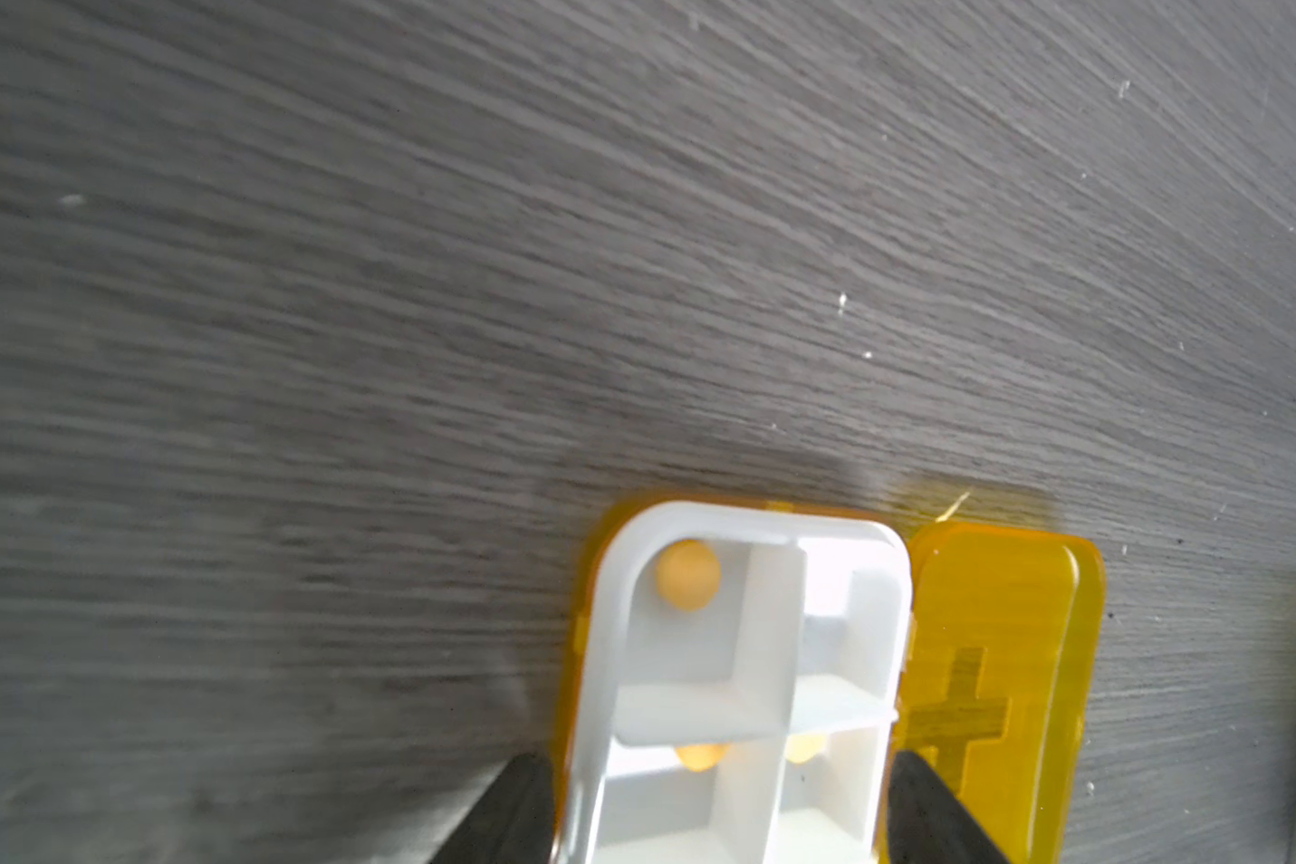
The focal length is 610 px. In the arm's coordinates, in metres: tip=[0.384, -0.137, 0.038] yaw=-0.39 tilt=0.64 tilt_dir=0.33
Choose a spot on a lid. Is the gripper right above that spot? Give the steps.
Lid: at (957, 689)
Spot straight below the gripper: (648, 731)
Error right in the image ~ 0.075 m
Error up in the image ~ -0.006 m, ignoring height (the point only appears above the landing spot because of the viewpoint)
Image right, in the arm's axes = (cos(yaw), sin(yaw)) = (cos(-0.39), sin(-0.39)) = (0.925, -0.380)
Image up, in the arm's axes = (-sin(yaw), cos(yaw)) = (0.380, 0.925)
Move = error right * image right + error up * image up = 0.075 * (0.925, -0.380) + (-0.006) * (0.380, 0.925) = (0.067, -0.034) m
New position = tip + move = (0.384, -0.137) + (0.067, -0.034) = (0.451, -0.171) m
Distance to move = sqrt(0.067**2 + (-0.034)**2) = 0.075 m
Lined up (within 0.02 m)? 0.075 >= 0.02, so no
